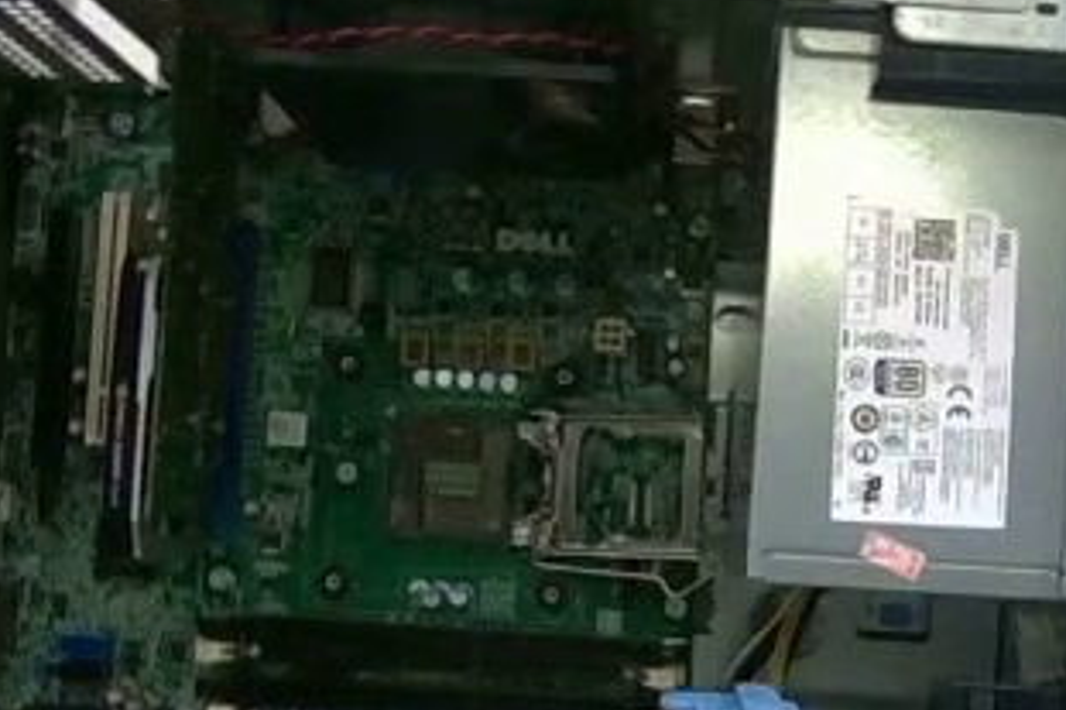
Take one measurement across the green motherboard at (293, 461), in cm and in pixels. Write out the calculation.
Actual size: about 24.3 cm
Endpoints: (2, 436), (706, 498)
Apparent size = sqrt((706 - 2)^2 + (498 - 436)^2) = 707 px
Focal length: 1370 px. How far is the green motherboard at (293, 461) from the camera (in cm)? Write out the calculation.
Distance from the camera = focal length * actual size / apparent size = 1370 * 24.3 / 707 = 47.1 cm
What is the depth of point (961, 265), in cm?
33.0
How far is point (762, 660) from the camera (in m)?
0.46
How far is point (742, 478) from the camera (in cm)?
44.4
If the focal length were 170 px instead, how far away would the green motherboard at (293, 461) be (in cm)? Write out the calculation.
Distance from the camera = focal length * actual size / apparent size = 170 * 24.3 / 707 = 5.8 cm
